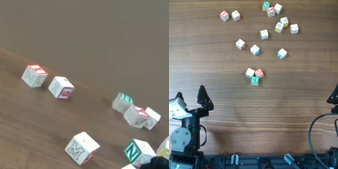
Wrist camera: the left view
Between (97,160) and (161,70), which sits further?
(161,70)

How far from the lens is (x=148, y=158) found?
0.492m

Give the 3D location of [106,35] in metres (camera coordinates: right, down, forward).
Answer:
(0.042, -0.101, 0.633)

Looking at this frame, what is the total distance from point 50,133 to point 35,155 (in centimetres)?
6.3

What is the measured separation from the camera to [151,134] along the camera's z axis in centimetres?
62.3

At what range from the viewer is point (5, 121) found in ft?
1.312

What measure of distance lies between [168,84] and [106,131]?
9.40 inches

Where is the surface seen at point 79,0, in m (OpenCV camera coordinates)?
(-0.012, -0.164, 0.590)

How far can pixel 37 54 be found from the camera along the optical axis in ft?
2.067

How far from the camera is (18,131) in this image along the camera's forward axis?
396 mm

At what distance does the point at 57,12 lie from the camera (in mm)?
595

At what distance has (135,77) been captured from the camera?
0.690m

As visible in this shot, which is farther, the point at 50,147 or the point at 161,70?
the point at 161,70

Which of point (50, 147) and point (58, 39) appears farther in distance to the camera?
point (58, 39)

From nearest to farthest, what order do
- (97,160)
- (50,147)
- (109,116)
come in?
(50,147) → (97,160) → (109,116)

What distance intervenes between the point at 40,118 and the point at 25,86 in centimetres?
8.1

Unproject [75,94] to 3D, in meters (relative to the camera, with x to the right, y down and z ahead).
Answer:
(-0.020, 0.019, 0.590)

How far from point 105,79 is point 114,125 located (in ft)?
0.464

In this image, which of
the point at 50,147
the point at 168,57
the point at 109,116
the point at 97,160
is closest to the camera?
the point at 50,147

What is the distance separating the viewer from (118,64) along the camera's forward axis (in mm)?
668

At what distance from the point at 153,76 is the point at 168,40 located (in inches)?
3.24

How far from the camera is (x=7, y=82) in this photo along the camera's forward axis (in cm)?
48.4

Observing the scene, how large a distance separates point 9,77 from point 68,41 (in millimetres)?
177
